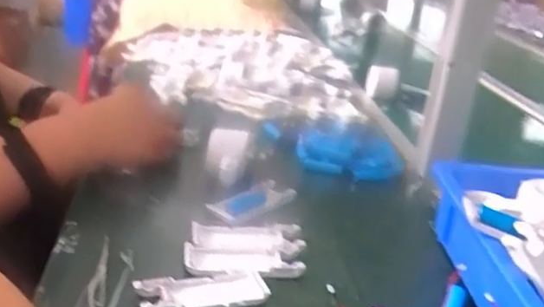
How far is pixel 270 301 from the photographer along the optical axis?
0.51 metres

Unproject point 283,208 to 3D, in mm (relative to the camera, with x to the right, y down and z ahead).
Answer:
(12, 59, 642)

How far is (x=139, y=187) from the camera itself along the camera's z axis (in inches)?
26.27

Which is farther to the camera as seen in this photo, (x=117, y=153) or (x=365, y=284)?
(x=117, y=153)

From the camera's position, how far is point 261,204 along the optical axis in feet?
2.12

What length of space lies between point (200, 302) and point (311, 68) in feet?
2.36

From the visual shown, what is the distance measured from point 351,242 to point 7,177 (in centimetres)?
33.9

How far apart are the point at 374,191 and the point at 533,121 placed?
0.72 metres

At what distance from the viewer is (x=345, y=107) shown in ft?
3.23

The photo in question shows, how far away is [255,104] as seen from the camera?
0.93 m

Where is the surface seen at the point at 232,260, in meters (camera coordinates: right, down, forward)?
(-0.036, 0.097, 0.547)

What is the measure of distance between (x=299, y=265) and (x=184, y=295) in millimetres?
107

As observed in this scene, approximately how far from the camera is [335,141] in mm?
808

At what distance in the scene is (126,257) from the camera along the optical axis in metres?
0.54

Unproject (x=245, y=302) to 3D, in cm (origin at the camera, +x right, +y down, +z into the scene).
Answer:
(-2.2, 12.1, 49.2)

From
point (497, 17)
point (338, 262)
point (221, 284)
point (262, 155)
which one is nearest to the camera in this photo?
point (221, 284)

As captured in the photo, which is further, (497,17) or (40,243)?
(497,17)

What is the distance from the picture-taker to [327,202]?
0.68 metres

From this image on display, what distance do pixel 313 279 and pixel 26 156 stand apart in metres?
0.31

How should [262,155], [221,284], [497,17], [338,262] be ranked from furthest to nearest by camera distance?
[497,17] > [262,155] > [338,262] > [221,284]

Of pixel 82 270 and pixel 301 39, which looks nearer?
pixel 82 270

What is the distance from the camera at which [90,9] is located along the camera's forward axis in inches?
82.84

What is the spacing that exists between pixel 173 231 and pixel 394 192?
0.894 feet
